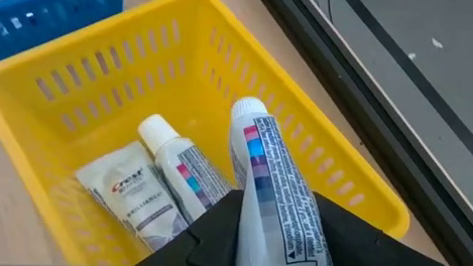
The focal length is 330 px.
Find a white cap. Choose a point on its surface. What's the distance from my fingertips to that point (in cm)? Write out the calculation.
Where the fingertips would meet: at (279, 203), depth ≈ 10.9 cm
White cap: at (157, 133), depth ≈ 17.1 cm
Forward = object depth − fingertip depth = 17.1 − 10.9 = 6.2 cm
Right of the fingertips ≈ -5.7 cm
Down from the fingertips ≈ -2.6 cm
Total distance = √(forward² + right² + down²) = √(6.2² + (-5.7)² + (-2.6)²) = 8.8 cm
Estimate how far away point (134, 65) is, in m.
0.171
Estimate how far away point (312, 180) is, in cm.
16.8
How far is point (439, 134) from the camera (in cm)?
130.9
